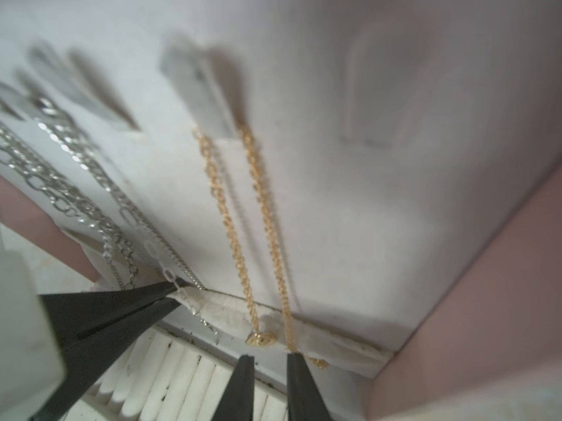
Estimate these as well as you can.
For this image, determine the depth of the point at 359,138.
The camera sees the point at 359,138 at a depth of 1.6 in.

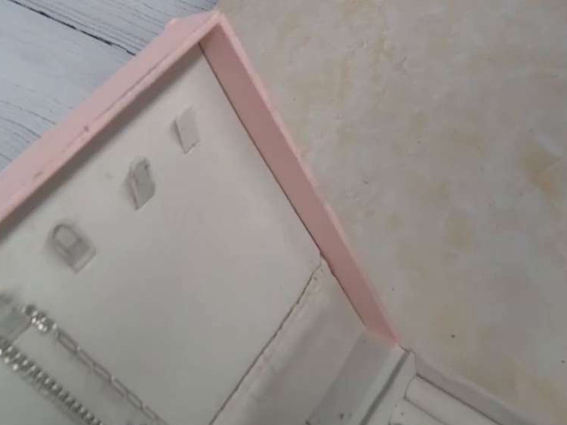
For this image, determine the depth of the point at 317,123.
The camera sees the point at 317,123 at a depth of 18.2 in.

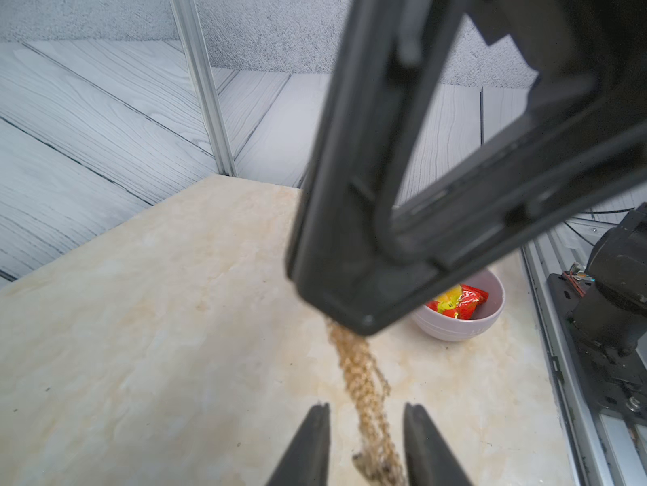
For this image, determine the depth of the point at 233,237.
The camera sees the point at 233,237 at a depth of 19.0 in.

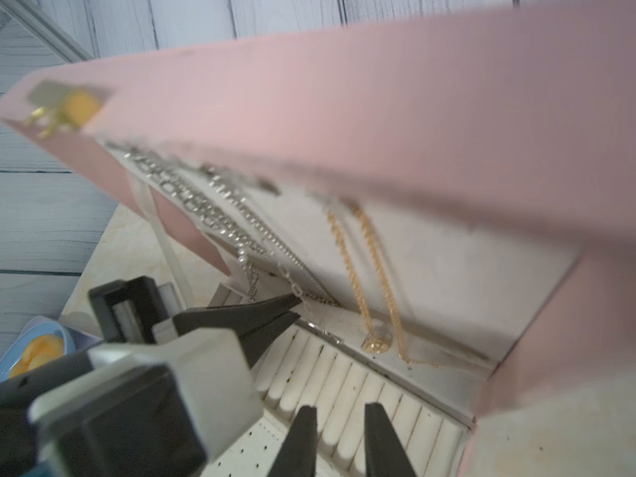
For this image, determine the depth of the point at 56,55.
The camera sees the point at 56,55 at a depth of 21.1 in.

